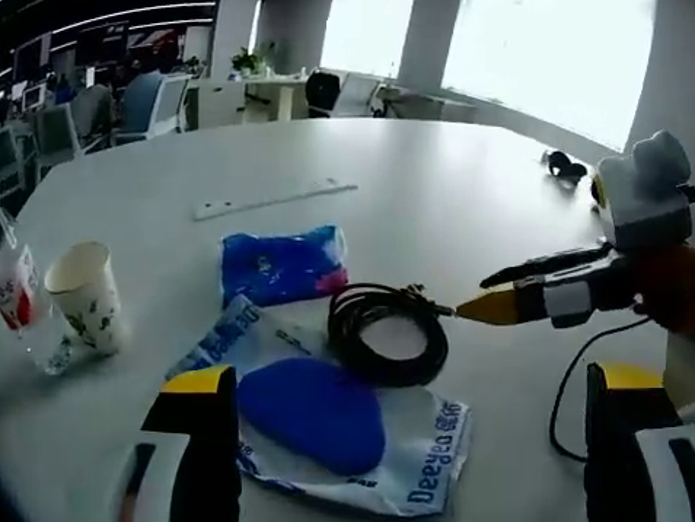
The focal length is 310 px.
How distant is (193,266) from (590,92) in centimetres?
249.8

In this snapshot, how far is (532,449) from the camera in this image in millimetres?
174

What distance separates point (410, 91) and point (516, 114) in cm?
109.2

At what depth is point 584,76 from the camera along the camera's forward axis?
56.19 inches

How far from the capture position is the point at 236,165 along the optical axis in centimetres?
59.0

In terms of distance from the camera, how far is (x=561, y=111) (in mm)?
1702

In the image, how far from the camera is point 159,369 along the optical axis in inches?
8.41

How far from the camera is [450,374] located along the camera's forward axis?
24.0 cm

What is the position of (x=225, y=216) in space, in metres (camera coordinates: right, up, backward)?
(-0.179, 0.061, -0.420)

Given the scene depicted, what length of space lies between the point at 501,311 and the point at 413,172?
518mm

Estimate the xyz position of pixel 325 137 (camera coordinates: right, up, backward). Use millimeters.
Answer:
(-70, 344, -823)

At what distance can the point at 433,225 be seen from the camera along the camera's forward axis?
0.455m

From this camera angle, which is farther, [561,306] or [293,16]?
[293,16]

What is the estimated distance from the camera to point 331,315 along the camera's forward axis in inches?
10.54

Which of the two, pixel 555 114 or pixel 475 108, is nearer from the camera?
pixel 555 114

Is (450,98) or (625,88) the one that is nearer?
(625,88)

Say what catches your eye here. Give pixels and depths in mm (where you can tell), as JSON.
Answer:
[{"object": "paper cup", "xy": [85, 298]}, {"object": "blue packet", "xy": [283, 266], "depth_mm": 323}, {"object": "plastic bottle", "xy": [6, 289]}]

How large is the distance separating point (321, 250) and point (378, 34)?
3766 mm
